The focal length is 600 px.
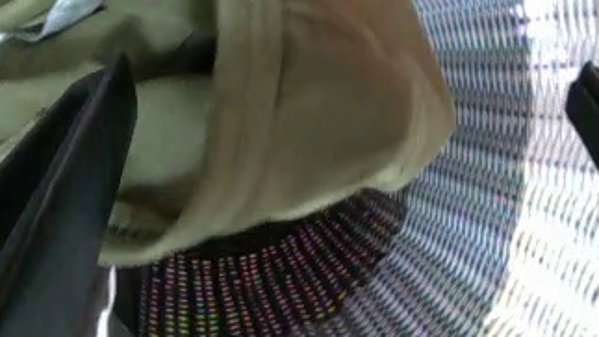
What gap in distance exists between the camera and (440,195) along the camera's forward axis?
1.685ft

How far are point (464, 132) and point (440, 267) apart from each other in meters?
0.115

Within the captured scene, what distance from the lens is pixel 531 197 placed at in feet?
1.407

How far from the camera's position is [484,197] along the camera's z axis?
471mm

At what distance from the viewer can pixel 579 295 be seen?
0.391 m

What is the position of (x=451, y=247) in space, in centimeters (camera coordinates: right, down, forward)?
(12.6, 6.4, 50.0)

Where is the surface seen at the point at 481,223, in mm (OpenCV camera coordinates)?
(143, 42, 474)

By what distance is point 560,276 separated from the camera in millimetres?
406

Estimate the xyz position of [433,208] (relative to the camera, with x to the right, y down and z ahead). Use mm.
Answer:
(116, 34, 523)

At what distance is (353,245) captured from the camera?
57.5 centimetres

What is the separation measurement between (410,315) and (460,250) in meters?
0.070

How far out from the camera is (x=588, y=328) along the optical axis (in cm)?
38.4

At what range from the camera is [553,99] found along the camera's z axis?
39.7 centimetres

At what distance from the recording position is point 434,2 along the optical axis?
17.71 inches

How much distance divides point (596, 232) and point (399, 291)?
19.1 cm
